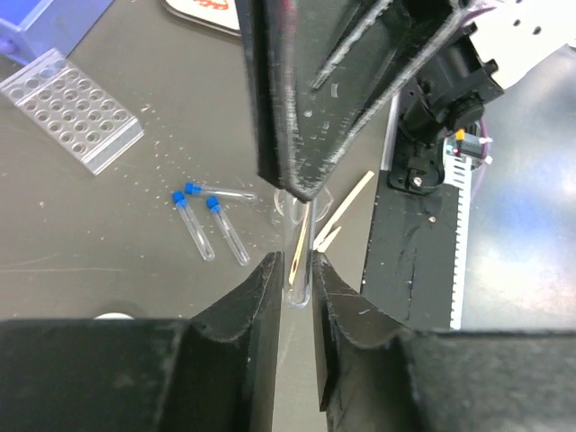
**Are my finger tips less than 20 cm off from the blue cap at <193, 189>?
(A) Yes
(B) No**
(B)

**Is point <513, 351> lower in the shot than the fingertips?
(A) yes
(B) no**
(A)

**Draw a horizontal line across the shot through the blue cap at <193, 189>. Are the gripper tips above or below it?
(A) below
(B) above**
(A)

